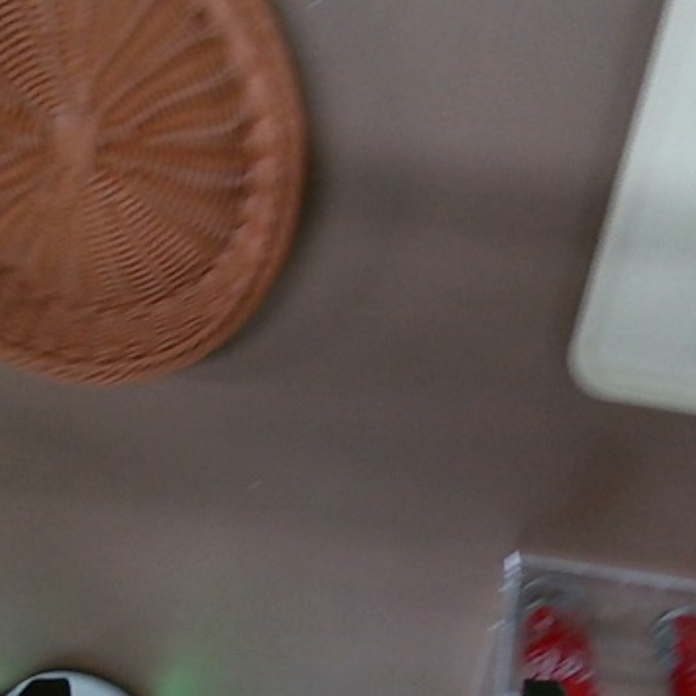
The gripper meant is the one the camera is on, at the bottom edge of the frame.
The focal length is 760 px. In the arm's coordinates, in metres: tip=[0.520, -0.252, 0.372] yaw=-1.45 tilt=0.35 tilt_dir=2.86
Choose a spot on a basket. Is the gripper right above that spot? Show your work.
Basket: at (65, 148)
Where the gripper would land: (418, 258)
Gap right in the picture ≈ -0.220 m
Gap up in the picture ≈ 0.068 m
Picture right, in the arm's axes = (cos(yaw), sin(yaw)) = (cos(-1.45), sin(-1.45)) = (0.121, -0.993)
Picture up, in the arm's axes = (-sin(yaw), cos(yaw)) = (0.993, 0.121)
Move = gap right × picture right + gap up × picture up = -0.220 × (0.121, -0.993) + 0.068 × (0.993, 0.121) = (0.041, 0.227) m
Goal = tip + move = (0.520, -0.252) + (0.041, 0.227) = (0.561, -0.025) m
Distance to move = √(0.041² + 0.227²) = 0.231 m
Lined up (within 0.02 m)? 0.231 ≥ 0.02, so no
